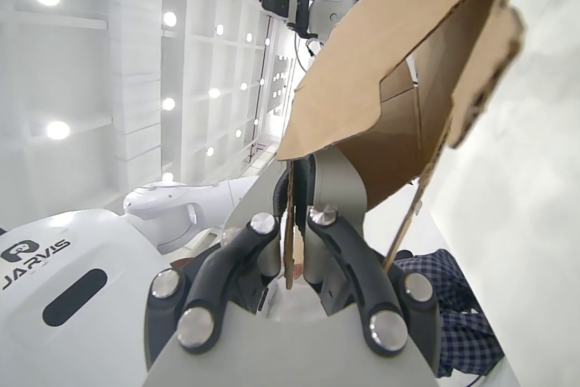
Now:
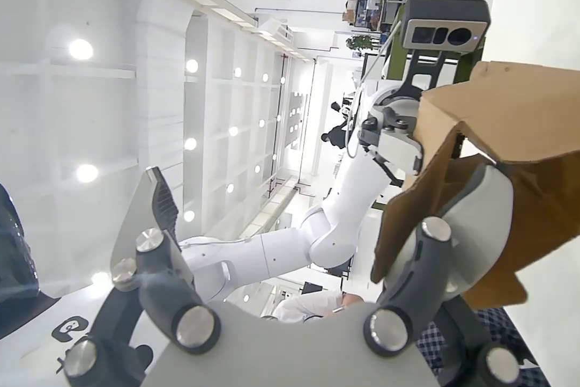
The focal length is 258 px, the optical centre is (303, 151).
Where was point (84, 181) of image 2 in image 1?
[56, 138]
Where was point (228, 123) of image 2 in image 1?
[208, 84]
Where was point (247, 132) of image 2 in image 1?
[228, 95]
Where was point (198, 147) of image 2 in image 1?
[176, 108]
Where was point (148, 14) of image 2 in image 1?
out of view
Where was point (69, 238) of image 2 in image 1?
[42, 195]
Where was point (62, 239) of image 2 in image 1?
[36, 197]
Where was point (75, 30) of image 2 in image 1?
out of view
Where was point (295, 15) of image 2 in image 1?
out of view
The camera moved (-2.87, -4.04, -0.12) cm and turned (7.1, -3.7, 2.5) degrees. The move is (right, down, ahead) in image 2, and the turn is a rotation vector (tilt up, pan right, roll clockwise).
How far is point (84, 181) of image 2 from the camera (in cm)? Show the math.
Match in image 1: (56, 138)
Lens distortion: too large to triangulate
Depth by eye ≈ 357.1 cm
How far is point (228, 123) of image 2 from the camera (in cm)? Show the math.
Match in image 1: (208, 84)
Lens distortion: small
Corrected for the turn = (208, 84) rotated by (-7.1, 3.7, -2.5) degrees = (226, 122)
Parallax in x = 226 - 228 = -2 px, too small to triangulate
Depth by eye ≈ 570.7 cm
